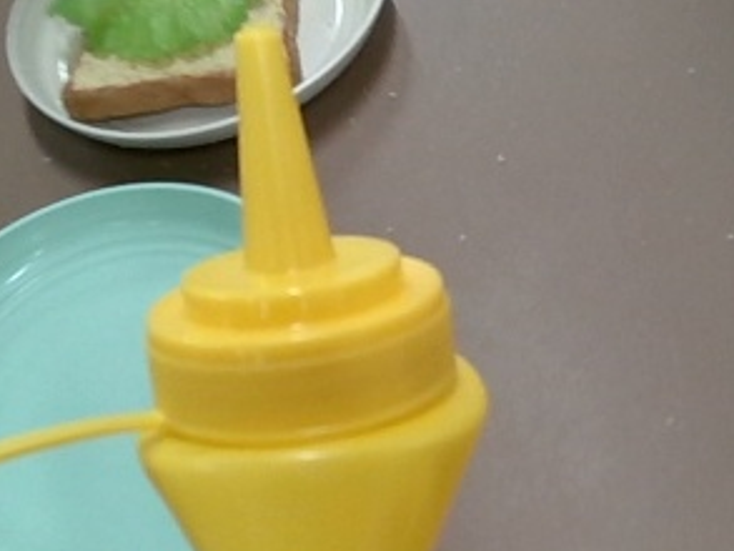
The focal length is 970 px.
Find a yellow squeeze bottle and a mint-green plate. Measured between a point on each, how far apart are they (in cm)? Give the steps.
Yellow squeeze bottle: at (324, 409), depth: about 11.1 cm
Mint-green plate: at (46, 547), depth: about 36.8 cm
Offset across the image: about 14.8 cm
Depth offset = 36.8 - 11.1 = 25.7 cm
Distance = sqrt(offset across the image^2 + depth offset^2) = sqrt(14.8^2 + 25.7^2) = 29.7 cm
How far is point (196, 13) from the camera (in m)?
0.478
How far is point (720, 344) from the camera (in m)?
0.379
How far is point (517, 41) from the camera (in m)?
0.479
